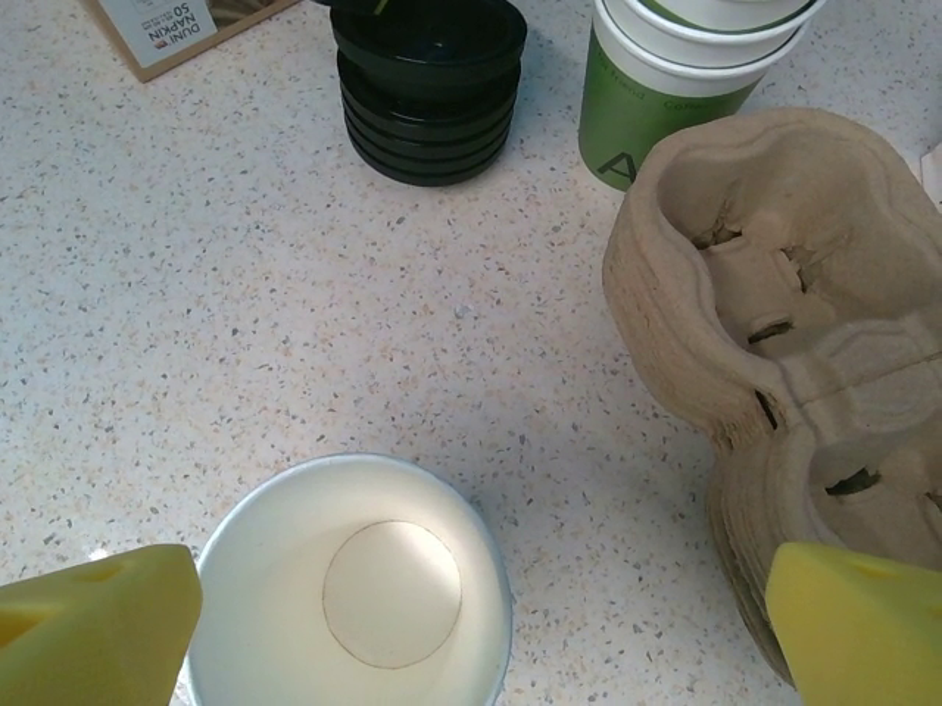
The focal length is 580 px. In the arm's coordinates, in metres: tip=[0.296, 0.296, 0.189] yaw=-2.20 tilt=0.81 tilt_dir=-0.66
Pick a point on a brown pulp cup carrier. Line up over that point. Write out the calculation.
Brown pulp cup carrier: pixel (773, 275)
Spot straight below the gripper: (472, 572)
Error right in the picture ≈ 0.128 m
Error up in the picture ≈ 0.115 m
Picture right, in the arm's axes = (cos(yaw), sin(yaw)) = (cos(-2.20), sin(-2.20)) = (-0.589, -0.808)
Picture up, in the arm's axes = (-sin(yaw), cos(yaw)) = (0.808, -0.589)
Move = error right × picture right + error up × picture up = 0.128 × (-0.589, -0.808) + 0.115 × (0.808, -0.589) = (0.018, -0.171) m
Target = tip + move = (0.296, 0.296) + (0.018, -0.171) = (0.314, 0.125) m
Length of the move = √(0.018² + (-0.171)²) = 0.172 m
Lined up before the move (within 0.02 m)? 0.172 ≥ 0.02, so no
